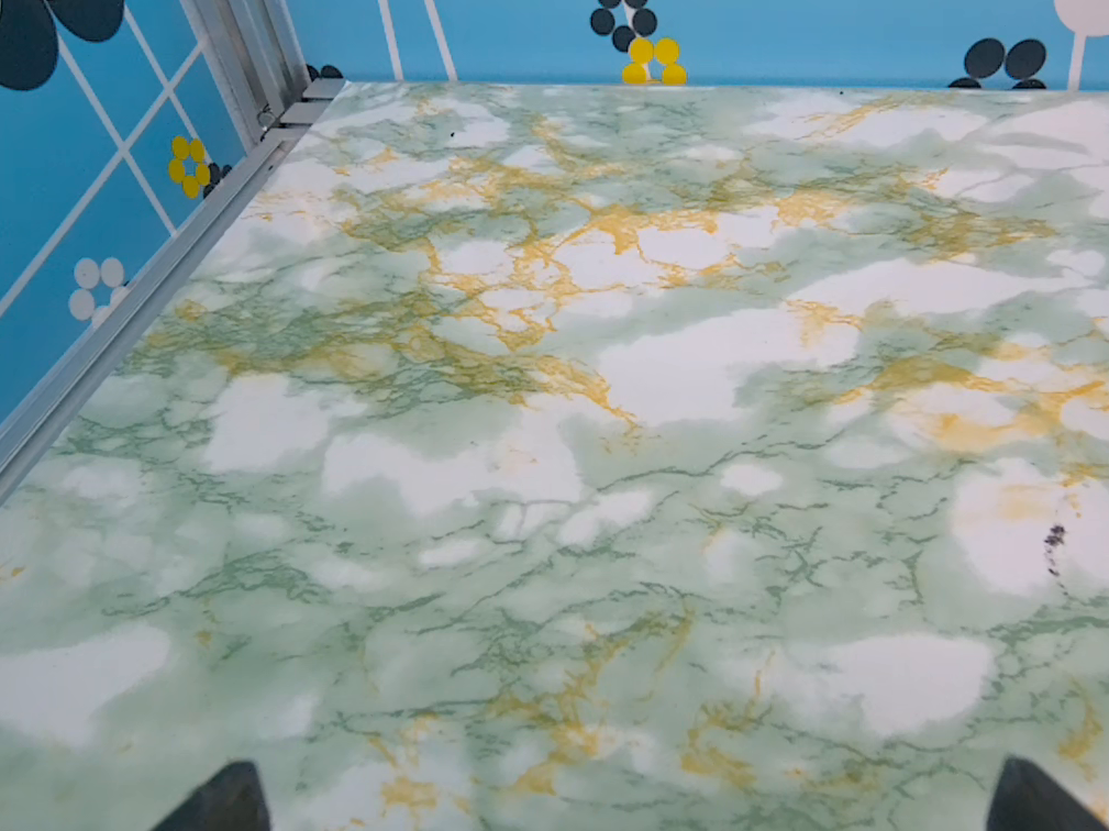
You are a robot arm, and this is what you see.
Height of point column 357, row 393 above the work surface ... 0.0 cm
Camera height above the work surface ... 18.7 cm
